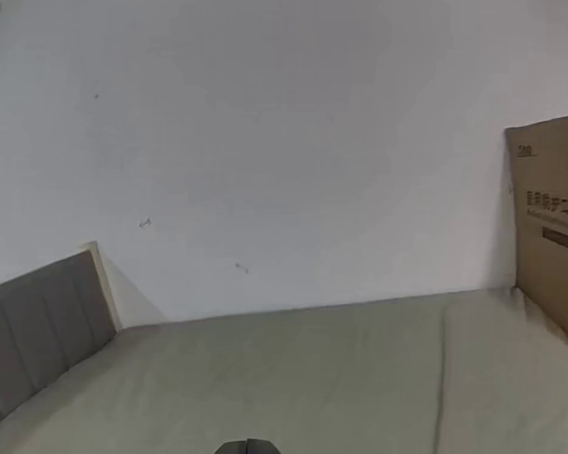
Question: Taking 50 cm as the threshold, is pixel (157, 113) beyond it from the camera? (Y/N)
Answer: Y.

